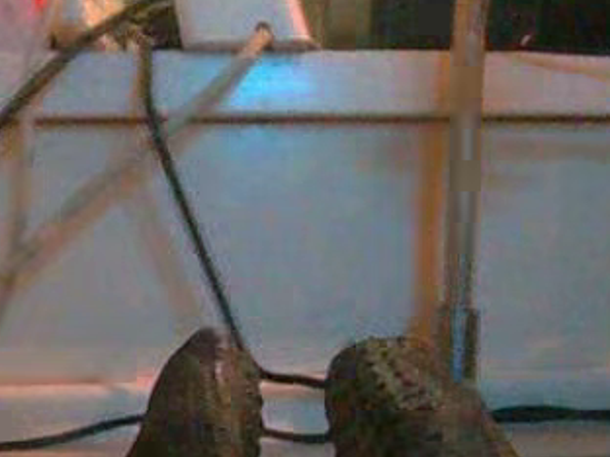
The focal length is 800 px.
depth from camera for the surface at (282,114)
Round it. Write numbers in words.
seventeen inches
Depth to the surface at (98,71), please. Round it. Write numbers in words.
seventeen inches
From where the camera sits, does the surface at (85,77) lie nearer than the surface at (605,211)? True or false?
true
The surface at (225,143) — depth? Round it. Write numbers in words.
seventeen inches
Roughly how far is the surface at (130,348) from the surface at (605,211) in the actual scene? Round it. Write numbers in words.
twelve inches
